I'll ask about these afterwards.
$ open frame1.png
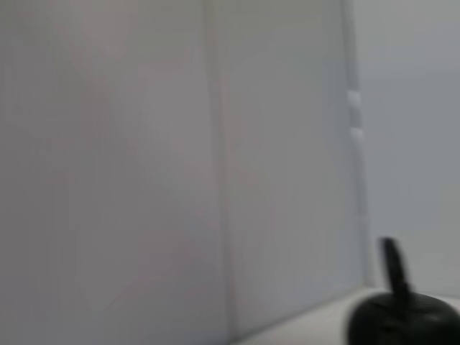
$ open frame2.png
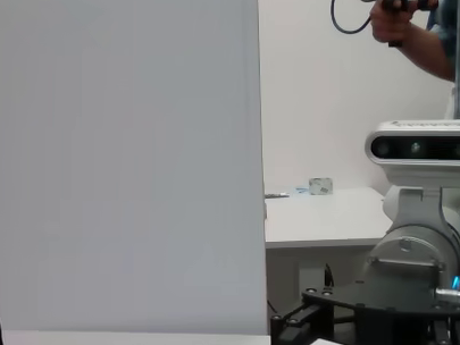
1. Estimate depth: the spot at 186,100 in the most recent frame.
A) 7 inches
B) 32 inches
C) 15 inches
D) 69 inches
B)
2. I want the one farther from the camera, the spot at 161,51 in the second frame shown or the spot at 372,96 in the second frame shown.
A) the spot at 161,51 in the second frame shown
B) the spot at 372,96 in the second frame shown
B)
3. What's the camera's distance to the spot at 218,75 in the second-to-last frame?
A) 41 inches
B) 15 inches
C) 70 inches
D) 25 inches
D)
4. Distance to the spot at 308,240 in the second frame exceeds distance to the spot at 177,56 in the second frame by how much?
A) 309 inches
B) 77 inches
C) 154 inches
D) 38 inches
D)
